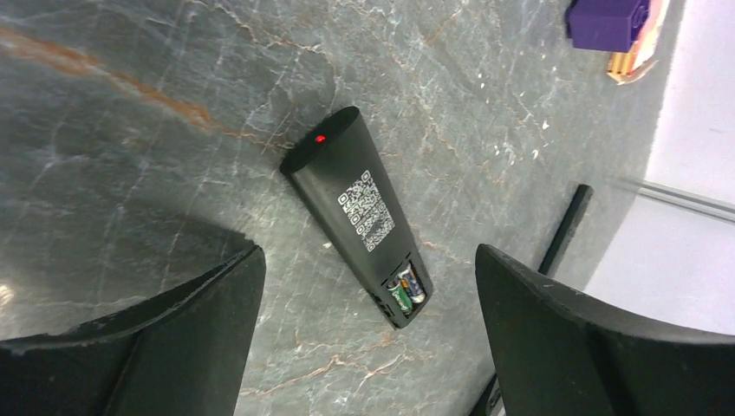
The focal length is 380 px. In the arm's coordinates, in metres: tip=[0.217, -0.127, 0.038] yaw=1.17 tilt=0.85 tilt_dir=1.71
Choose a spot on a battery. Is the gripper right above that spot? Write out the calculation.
Battery: at (396, 290)
Spot straight below the gripper: (337, 237)
Offset right in the picture ≈ 0.042 m
Offset up in the picture ≈ -0.055 m
Picture right, in the arm's axes = (cos(yaw), sin(yaw)) = (cos(1.17), sin(1.17)) = (0.390, 0.921)
Picture up, in the arm's axes = (-sin(yaw), cos(yaw)) = (-0.921, 0.390)
Move = offset right × picture right + offset up × picture up = 0.042 × (0.390, 0.921) + (-0.055) × (-0.921, 0.390) = (0.067, 0.017) m
New position = tip + move = (0.217, -0.127) + (0.067, 0.017) = (0.284, -0.110) m
Length of the move = √(0.067² + 0.017²) = 0.069 m
Lined up (within 0.02 m)? 0.069 ≥ 0.02, so no
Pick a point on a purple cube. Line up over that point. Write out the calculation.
Purple cube: at (606, 21)
Spot straight below the gripper: (337, 237)
Offset right in the picture ≈ 0.218 m
Offset up in the picture ≈ 0.081 m
Picture right, in the arm's axes = (cos(yaw), sin(yaw)) = (cos(1.17), sin(1.17)) = (0.390, 0.921)
Picture up, in the arm's axes = (-sin(yaw), cos(yaw)) = (-0.921, 0.390)
Move = offset right × picture right + offset up × picture up = 0.218 × (0.390, 0.921) + 0.081 × (-0.921, 0.390) = (0.010, 0.232) m
New position = tip + move = (0.217, -0.127) + (0.010, 0.232) = (0.227, 0.105) m
Length of the move = √(0.010² + 0.232²) = 0.232 m
Lined up before the move (within 0.02 m)? 0.232 ≥ 0.02, so no
